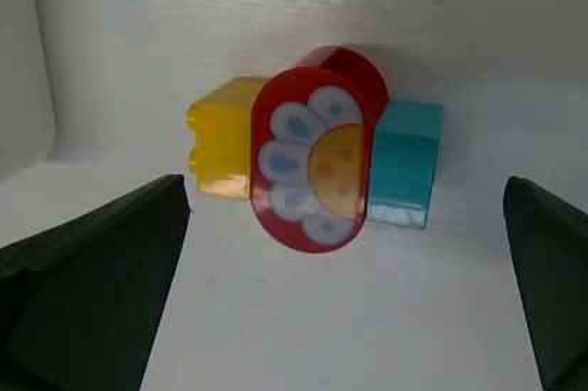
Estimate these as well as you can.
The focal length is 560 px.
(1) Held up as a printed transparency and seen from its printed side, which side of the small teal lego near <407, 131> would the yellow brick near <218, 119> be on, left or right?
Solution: left
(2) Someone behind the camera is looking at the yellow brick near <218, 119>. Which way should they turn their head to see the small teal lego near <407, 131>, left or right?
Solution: right
